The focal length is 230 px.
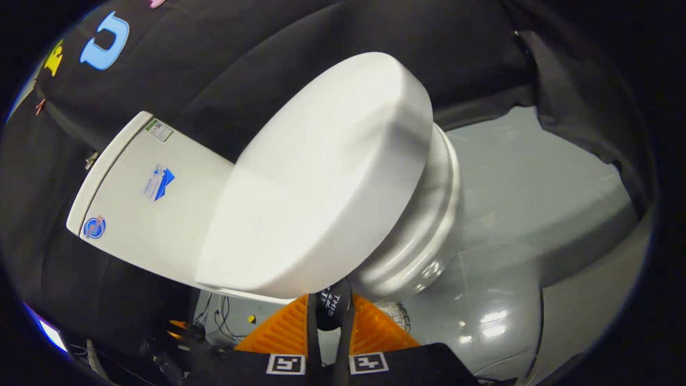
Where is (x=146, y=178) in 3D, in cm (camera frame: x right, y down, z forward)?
(-40.5, -4.1, 34.0)

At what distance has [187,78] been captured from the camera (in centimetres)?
52.4

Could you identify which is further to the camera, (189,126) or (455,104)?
(189,126)

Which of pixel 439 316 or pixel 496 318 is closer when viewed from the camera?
pixel 496 318

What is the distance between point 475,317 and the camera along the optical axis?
0.316 m

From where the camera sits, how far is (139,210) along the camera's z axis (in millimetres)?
308

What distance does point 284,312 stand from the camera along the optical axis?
0.341 ft

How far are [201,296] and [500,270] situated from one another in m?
1.569

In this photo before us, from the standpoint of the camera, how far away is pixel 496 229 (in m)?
0.378

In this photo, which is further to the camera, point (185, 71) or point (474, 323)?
point (185, 71)

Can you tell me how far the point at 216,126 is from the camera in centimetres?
71.4

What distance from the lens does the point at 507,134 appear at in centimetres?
43.9

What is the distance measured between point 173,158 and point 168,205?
133 mm

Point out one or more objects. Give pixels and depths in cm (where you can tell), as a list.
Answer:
- toilet lid (322, 180)
- tank (148, 201): 33.1 cm

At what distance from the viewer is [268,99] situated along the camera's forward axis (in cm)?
62.8

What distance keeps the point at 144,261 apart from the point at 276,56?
64.9 cm

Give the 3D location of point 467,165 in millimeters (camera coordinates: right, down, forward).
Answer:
(293, -77, 475)

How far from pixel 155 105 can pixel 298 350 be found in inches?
39.08
